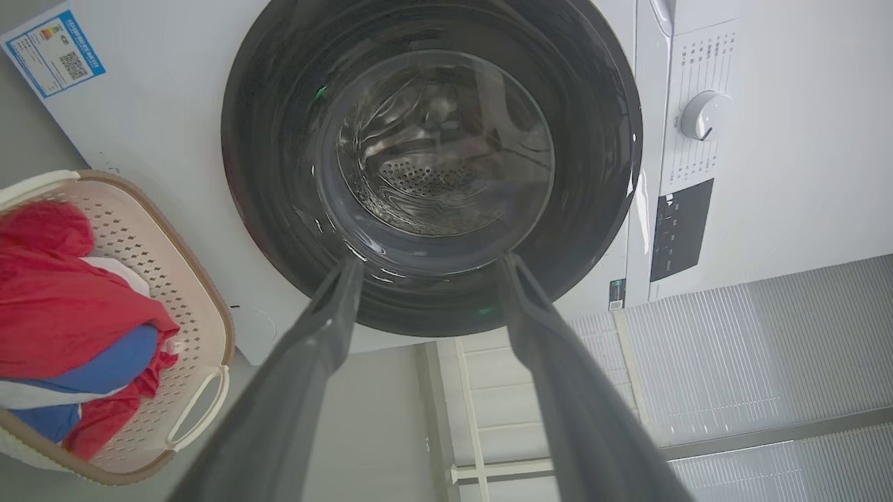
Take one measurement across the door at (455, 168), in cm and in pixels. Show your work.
True size ≈ 49.1 cm
Endpoints: (225, 168), (639, 168)
Size in the image = 639 - 225 = 414 px
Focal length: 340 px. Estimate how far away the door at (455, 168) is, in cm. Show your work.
Depth = focal length × true size / size in the image = 340 × 49.1 / 414 = 40.3 cm
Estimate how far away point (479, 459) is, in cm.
180.0
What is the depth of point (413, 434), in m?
1.546
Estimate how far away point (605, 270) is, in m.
0.526
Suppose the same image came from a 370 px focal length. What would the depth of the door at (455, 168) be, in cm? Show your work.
Depth = focal length × true size / size in the image = 370 × 49.1 / 414 = 43.9 cm
